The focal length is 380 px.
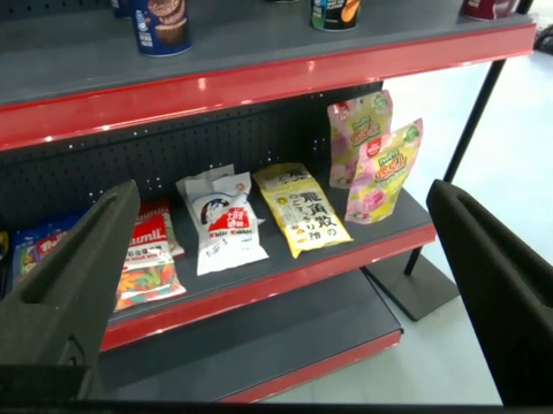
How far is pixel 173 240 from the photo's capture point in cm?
76.8

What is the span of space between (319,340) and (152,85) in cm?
94.5

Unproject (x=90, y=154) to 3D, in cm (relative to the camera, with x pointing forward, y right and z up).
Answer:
(74.4, -38.0, 10.7)

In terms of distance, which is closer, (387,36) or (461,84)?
(387,36)

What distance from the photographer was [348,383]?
1.176m

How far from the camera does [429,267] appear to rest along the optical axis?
1.509 metres

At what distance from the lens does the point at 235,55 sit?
1.417 feet

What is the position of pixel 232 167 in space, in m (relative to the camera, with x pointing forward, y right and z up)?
(0.896, -0.107, 0.094)

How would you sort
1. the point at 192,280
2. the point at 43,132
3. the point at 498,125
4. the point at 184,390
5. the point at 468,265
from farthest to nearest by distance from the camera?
the point at 498,125 > the point at 184,390 > the point at 192,280 > the point at 43,132 > the point at 468,265

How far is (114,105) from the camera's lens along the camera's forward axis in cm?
37.7

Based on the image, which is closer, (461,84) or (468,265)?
(468,265)

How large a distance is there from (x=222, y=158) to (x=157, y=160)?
15.3 cm

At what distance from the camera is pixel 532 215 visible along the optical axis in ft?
6.100

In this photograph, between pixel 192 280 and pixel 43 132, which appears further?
pixel 192 280

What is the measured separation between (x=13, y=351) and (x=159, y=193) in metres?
0.847

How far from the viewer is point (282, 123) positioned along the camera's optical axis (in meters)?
0.898

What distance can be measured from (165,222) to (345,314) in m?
0.680

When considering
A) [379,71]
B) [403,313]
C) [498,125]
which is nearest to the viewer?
[379,71]

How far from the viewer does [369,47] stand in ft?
1.536

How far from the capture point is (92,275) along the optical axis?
0.277 feet

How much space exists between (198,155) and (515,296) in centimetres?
81.8

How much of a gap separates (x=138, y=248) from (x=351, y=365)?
0.830 m

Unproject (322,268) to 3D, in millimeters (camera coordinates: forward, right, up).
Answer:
(787, 92, -128)
